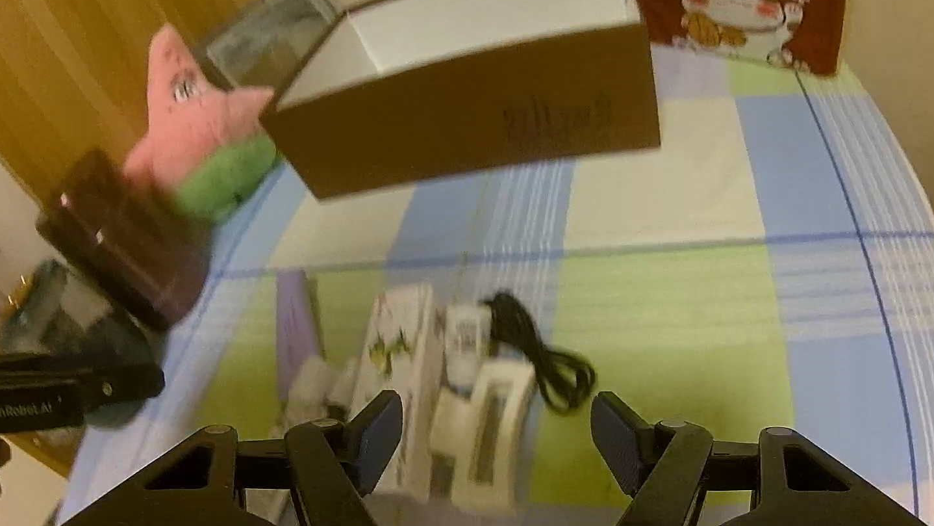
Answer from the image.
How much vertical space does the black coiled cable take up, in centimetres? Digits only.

1.8

